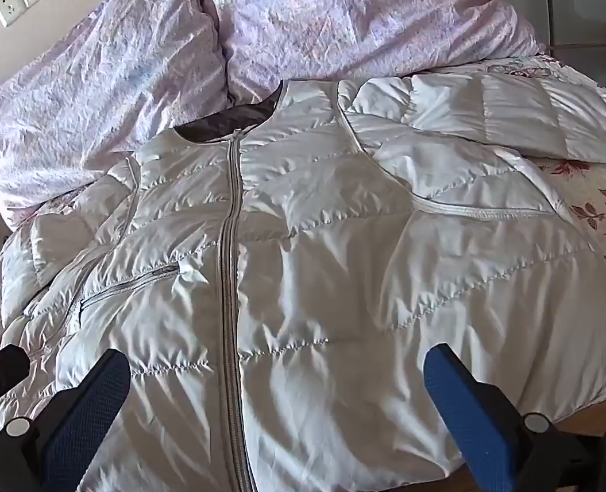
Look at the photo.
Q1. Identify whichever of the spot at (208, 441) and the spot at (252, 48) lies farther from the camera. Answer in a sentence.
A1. The spot at (252, 48), it's more distant.

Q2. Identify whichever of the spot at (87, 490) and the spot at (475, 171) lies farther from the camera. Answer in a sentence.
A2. The spot at (475, 171), it's more distant.

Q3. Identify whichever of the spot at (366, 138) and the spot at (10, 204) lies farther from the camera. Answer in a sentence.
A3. The spot at (10, 204), it's more distant.

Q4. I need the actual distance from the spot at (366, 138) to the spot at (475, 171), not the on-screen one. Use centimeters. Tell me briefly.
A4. About 14.0 cm apart.

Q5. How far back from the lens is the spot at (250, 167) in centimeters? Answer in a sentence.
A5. It's roughly 40.5 cm from the lens.

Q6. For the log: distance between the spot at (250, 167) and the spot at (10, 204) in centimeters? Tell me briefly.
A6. Somewhere around 62.9 cm.

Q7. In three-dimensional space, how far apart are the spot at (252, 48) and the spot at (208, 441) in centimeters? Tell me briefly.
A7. Close to 55.8 cm.

